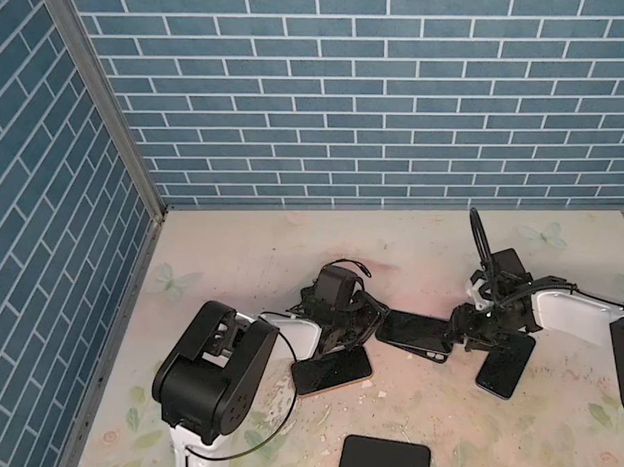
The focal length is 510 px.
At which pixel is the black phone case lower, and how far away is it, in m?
(366, 459), 0.854 m
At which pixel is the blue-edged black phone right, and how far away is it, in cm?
(498, 375), 96.7 cm
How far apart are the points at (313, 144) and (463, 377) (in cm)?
59.5
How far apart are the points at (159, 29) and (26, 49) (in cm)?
21.5
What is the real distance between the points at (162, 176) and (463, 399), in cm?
85.1
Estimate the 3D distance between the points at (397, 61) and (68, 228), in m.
0.682
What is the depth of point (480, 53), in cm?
96.6
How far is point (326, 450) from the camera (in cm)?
86.6
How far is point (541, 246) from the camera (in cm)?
117.7
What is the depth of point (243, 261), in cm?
113.2
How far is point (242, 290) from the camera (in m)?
1.086
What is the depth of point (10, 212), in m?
0.773
